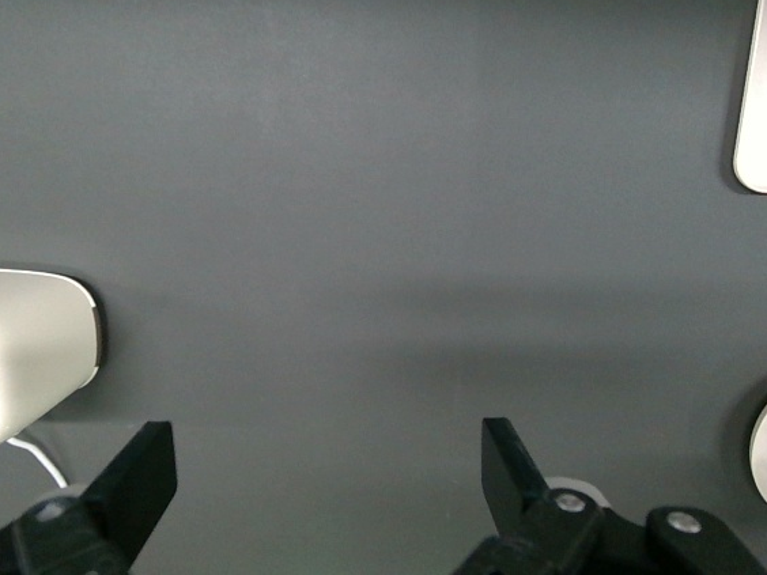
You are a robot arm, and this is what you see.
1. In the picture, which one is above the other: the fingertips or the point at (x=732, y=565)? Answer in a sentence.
In the picture, the fingertips are above the point at (x=732, y=565).
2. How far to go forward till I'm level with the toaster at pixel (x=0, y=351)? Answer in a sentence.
Ignoring sideways offset, the toaster at pixel (x=0, y=351) is ahead of the fingertips along the tool axis by 27.0cm.
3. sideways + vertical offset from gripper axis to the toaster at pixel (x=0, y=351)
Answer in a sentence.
The sideways and vertical offset from the gripper's axis to the toaster at pixel (x=0, y=351) is 29.4cm to the left and 4.3cm down.
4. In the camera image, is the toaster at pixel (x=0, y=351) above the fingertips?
Yes.
